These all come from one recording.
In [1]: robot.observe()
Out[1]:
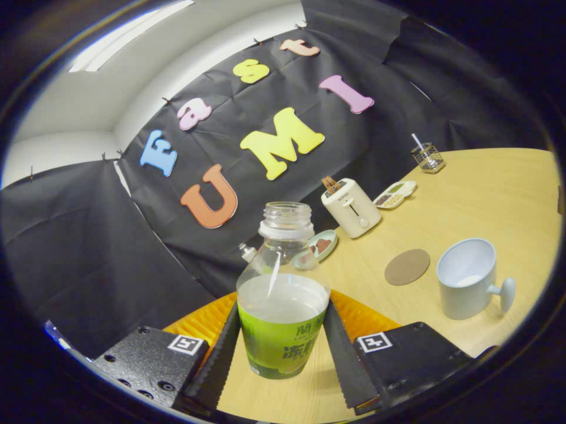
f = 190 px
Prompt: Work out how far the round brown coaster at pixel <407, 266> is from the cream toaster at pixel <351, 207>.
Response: 28.1 cm

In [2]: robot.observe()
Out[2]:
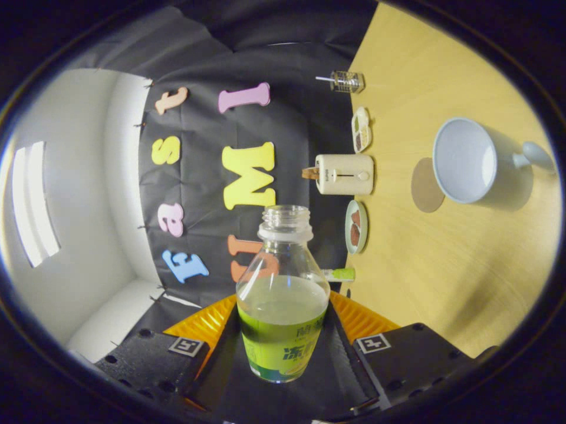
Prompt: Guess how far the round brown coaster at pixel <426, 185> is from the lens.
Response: 27.3 cm

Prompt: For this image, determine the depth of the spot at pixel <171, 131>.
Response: 90.9 cm

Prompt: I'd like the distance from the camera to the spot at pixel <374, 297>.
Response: 48.3 cm

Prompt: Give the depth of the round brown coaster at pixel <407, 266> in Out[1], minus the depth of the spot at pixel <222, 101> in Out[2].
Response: -51.0 cm

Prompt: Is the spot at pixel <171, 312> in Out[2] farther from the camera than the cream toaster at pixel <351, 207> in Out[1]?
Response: Yes

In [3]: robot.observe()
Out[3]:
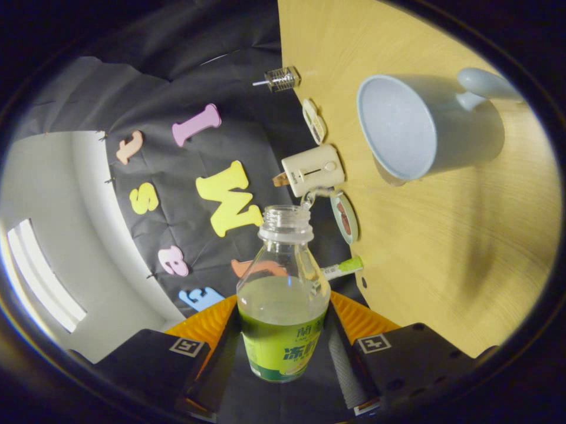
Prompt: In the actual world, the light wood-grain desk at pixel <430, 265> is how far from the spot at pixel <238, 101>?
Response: 97.4 cm

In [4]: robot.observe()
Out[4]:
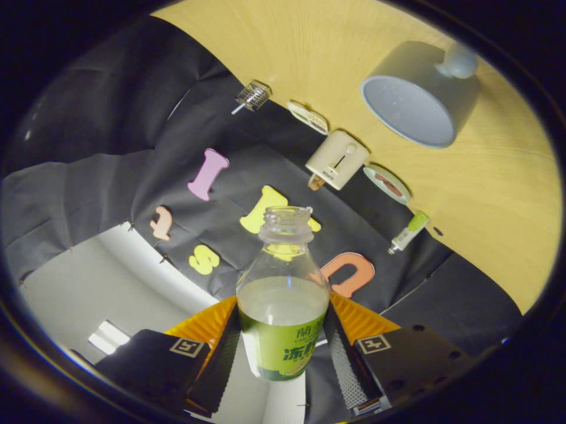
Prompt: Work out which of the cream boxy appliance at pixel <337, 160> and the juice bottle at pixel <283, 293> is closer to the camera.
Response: The juice bottle

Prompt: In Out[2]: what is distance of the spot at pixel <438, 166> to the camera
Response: 12.2 cm

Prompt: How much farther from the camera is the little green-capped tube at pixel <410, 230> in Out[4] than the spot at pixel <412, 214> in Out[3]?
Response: 29.6 cm

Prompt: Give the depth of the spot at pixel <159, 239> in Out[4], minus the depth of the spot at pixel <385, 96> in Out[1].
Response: 50.3 cm

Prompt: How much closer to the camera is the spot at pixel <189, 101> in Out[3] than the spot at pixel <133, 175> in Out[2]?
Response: 33.5 cm

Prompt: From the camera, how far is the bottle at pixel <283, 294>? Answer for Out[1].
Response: 10.0 cm

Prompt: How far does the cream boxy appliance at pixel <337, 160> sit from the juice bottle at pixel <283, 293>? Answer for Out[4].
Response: 46.4 cm

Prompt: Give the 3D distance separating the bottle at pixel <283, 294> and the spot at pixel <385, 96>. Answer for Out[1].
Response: 109.8 cm

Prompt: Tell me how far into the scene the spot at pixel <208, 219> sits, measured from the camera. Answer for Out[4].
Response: 103.4 cm

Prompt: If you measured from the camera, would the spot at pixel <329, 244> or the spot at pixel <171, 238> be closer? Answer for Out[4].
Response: The spot at pixel <329, 244>

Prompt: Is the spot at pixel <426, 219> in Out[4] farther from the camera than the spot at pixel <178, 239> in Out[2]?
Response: No

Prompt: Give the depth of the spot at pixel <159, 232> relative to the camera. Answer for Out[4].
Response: 116.6 cm

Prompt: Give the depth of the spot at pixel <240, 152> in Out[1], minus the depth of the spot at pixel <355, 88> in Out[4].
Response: 61.4 cm

